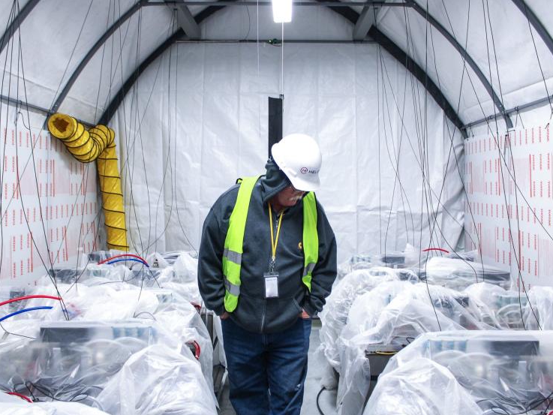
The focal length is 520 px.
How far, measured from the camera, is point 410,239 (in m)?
5.90

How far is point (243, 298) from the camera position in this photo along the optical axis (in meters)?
1.83

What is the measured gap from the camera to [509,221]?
4.36 m

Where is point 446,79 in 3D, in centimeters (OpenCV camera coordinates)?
(177, -132, 542)

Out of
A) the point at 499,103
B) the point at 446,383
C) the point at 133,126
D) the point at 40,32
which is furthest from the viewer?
the point at 133,126

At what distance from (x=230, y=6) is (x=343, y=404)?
16.1ft

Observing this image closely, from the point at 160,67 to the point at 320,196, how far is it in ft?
7.69

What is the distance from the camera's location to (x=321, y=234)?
6.34 ft

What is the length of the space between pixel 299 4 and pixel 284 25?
3.77ft

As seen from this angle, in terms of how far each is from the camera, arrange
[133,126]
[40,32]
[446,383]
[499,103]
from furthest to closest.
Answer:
[133,126] > [499,103] > [40,32] > [446,383]

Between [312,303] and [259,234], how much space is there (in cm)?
33

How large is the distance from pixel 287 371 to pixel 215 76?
15.0 feet

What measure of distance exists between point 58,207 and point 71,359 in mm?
3054

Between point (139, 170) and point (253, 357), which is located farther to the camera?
point (139, 170)

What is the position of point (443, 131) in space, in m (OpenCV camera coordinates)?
(1.88, -0.86, 5.90)

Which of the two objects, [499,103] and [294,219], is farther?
[499,103]

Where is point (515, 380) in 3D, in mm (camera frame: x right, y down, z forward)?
(883, 640, 1936)

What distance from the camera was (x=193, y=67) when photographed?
19.3ft

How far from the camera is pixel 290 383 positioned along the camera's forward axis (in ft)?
6.10

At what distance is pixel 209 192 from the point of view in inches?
230

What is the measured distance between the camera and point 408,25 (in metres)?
5.21

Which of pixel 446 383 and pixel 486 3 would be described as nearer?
pixel 446 383

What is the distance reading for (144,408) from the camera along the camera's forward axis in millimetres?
1693
